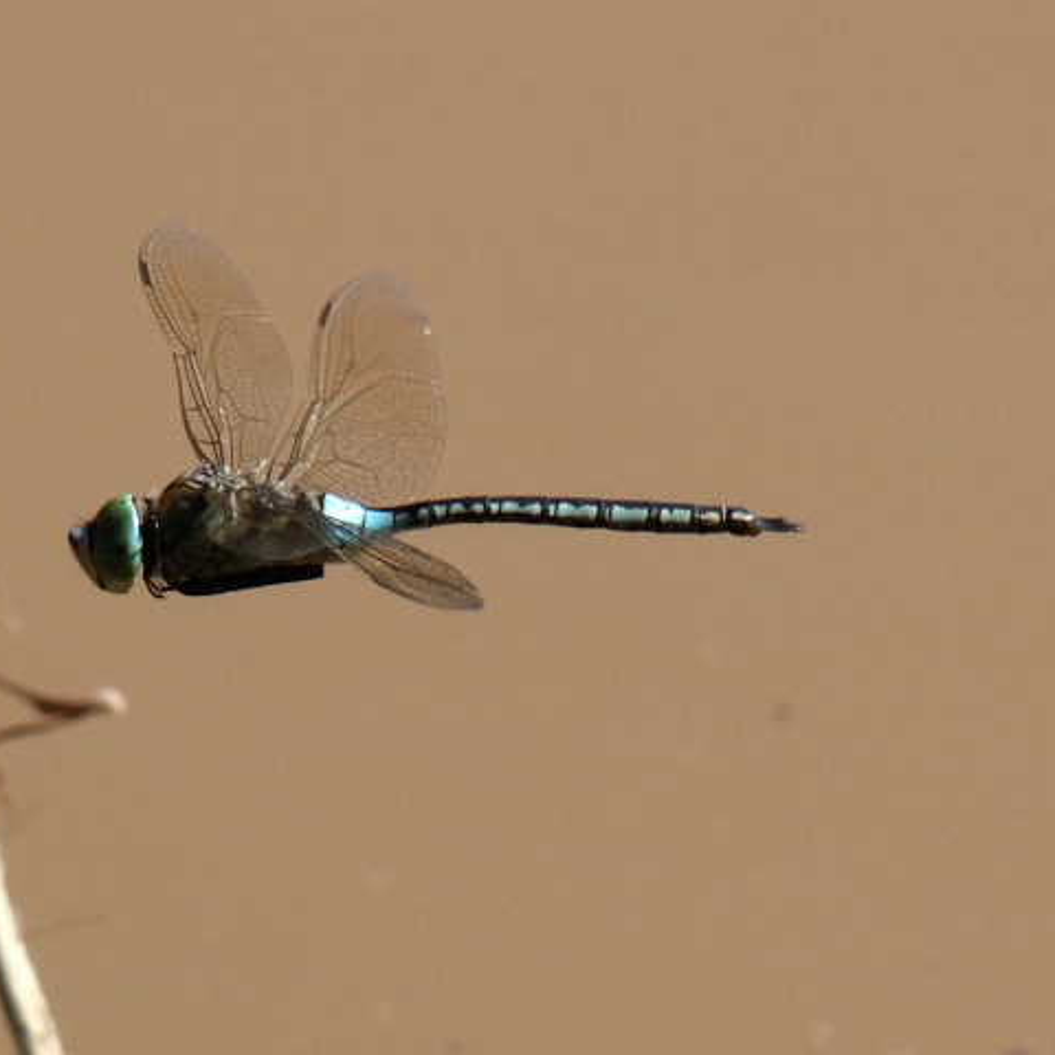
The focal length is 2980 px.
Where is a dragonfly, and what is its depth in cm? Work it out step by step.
Pixel: (313, 449)
Opposite edges: (181, 416), (794, 528)
Apparent span = √((794 - 181)² + (528 - 416)²) = 623 px
Physical span ≈ 6.0 cm
Depth = focal length × physical span / apparent span = 2980 × 6.0 / 623 = 28.7 cm
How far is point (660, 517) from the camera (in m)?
0.298
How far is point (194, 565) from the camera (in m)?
0.265
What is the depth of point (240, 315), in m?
0.288
